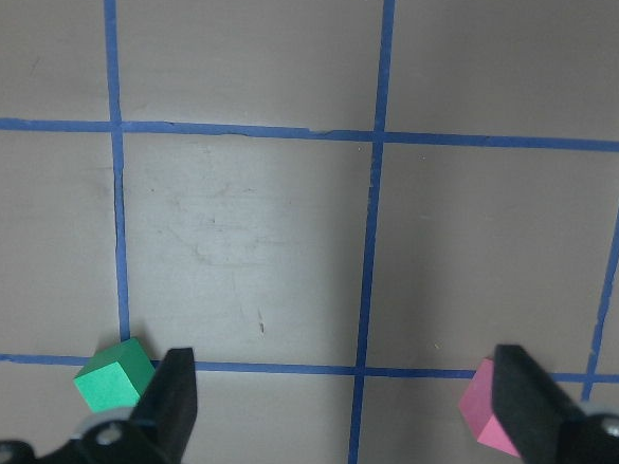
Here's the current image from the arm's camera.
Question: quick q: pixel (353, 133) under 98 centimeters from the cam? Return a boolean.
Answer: True

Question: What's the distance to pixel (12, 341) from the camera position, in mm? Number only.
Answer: 498

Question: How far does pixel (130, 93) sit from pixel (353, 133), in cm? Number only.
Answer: 20.4

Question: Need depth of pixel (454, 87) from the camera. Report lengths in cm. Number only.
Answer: 44.6

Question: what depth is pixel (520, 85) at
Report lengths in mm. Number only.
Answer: 446

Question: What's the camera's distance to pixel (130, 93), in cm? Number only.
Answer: 44.3

